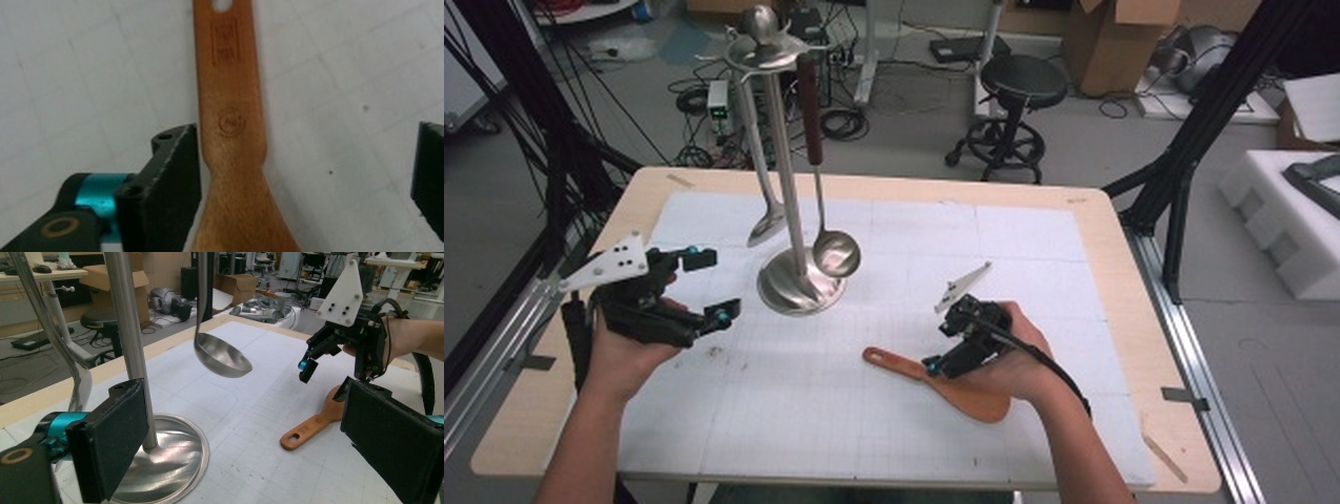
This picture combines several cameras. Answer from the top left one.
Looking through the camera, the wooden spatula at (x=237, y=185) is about 0.135 m away.
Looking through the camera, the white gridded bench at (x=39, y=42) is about 0.177 m away.
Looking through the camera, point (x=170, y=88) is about 0.158 m away.
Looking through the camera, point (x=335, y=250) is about 0.129 m away.
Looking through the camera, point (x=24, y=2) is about 0.184 m away.
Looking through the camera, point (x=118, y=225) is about 0.071 m away.
